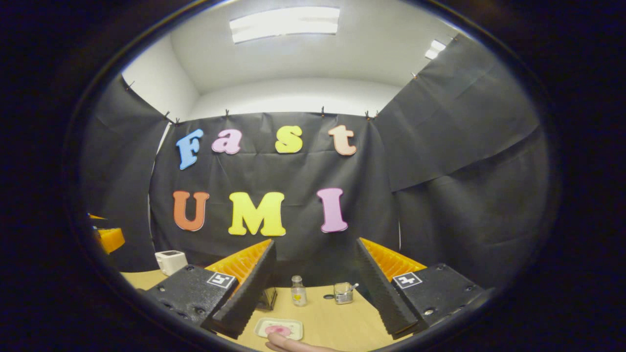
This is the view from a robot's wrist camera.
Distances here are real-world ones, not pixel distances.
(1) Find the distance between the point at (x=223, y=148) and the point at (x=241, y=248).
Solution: ~0.770 m
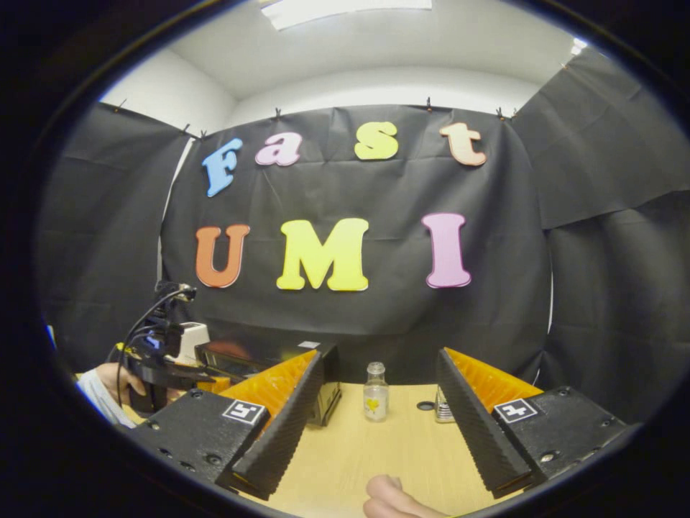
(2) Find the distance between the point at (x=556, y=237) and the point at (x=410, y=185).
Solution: ~0.637 m
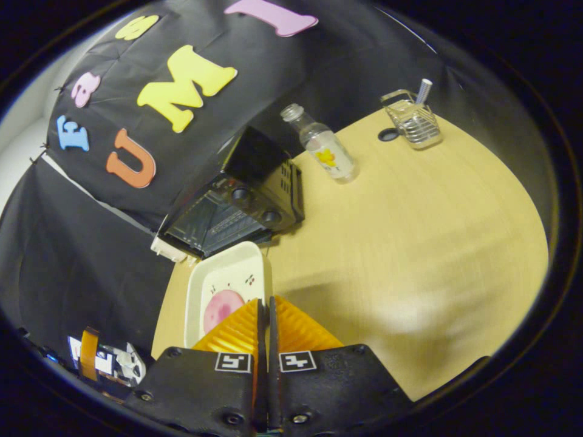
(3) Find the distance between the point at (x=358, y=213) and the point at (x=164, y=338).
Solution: ~0.862 m
